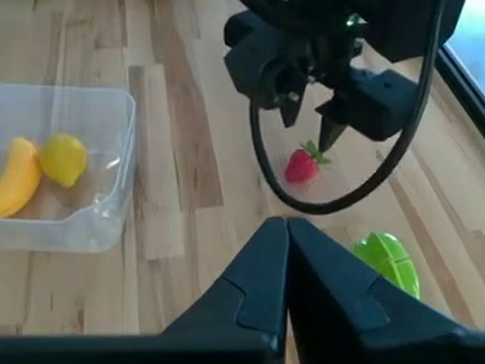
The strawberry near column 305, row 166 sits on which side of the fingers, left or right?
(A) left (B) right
(B) right
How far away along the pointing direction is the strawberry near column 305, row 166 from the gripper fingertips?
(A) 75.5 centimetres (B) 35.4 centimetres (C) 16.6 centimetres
(B) 35.4 centimetres
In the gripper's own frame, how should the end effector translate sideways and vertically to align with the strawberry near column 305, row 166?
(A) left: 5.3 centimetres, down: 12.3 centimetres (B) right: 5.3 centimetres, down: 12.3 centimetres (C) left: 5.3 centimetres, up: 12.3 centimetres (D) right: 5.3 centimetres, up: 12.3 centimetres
(B) right: 5.3 centimetres, down: 12.3 centimetres
